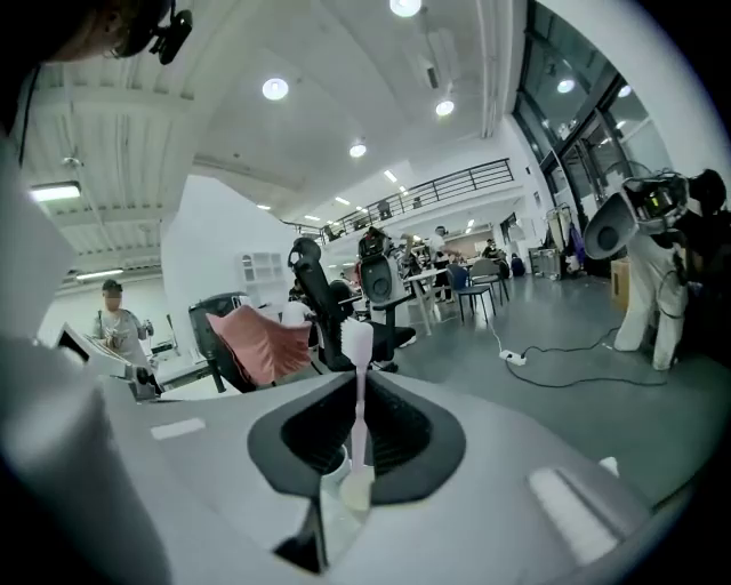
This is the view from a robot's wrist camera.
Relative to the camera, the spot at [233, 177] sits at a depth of 5.01 metres.
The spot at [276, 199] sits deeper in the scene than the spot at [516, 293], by 4.55 metres.
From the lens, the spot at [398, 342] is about 1.01 metres away.
